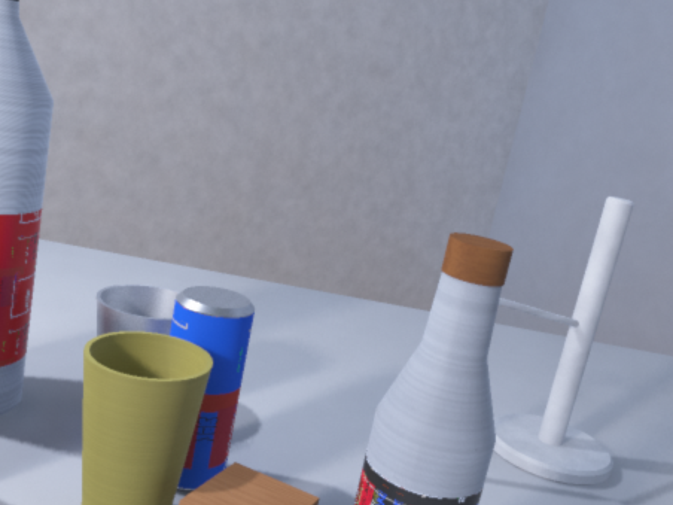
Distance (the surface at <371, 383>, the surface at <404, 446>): 436 mm
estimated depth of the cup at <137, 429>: 441 mm
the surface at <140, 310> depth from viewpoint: 656 mm
